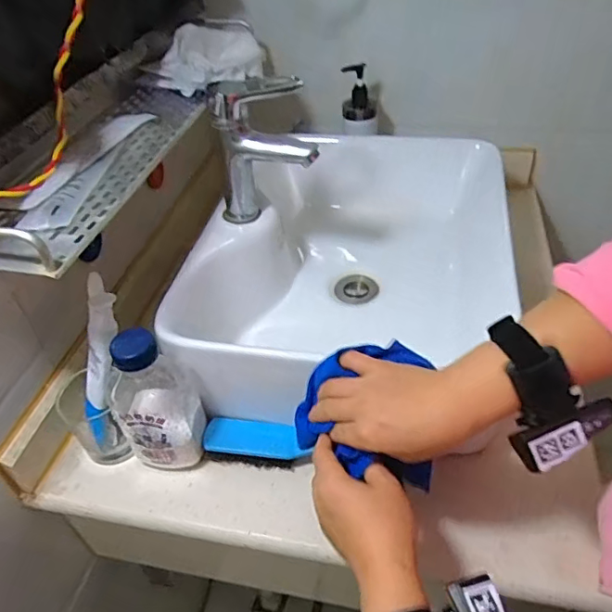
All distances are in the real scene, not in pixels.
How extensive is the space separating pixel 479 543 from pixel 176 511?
0.974 ft

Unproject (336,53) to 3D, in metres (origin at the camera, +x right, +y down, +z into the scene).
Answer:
(0.053, -0.444, 0.904)

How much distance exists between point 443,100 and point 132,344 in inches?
28.99

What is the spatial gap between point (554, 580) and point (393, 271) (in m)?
0.41

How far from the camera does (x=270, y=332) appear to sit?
0.67 meters

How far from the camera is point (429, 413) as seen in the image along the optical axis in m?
0.38

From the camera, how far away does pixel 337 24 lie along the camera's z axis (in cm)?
85.8

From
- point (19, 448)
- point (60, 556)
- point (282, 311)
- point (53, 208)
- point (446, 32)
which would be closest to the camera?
point (53, 208)

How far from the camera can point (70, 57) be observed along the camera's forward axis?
520mm

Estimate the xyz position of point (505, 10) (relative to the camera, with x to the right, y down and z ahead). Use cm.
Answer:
(33.4, -49.3, 85.9)

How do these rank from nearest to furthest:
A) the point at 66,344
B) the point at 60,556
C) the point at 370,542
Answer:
the point at 370,542 → the point at 66,344 → the point at 60,556

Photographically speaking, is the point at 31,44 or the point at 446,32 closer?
the point at 31,44

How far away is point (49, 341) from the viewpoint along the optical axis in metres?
0.59

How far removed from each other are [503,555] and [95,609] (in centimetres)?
95.0

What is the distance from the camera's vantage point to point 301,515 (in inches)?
20.13

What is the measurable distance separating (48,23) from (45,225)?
0.21m

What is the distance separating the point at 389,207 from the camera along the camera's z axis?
2.770 ft

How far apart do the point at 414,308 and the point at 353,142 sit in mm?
318

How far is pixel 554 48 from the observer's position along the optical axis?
2.876 ft

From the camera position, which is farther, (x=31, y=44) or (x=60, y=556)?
(x=60, y=556)

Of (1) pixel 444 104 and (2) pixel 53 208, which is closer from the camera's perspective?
(2) pixel 53 208

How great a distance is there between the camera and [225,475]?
552 mm

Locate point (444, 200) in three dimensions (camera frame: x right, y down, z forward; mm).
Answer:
(222, -168, 823)
